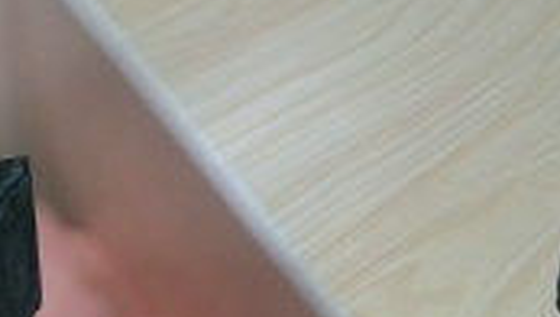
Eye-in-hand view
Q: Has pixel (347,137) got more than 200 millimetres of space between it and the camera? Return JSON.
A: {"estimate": true}
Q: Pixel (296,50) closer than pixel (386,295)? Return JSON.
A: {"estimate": false}
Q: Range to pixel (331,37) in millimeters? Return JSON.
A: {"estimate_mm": 386}
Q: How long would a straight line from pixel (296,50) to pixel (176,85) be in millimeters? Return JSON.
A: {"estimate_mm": 72}
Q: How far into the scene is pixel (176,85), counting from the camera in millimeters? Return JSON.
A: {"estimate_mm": 339}
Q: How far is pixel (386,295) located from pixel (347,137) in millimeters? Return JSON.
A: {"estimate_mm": 82}
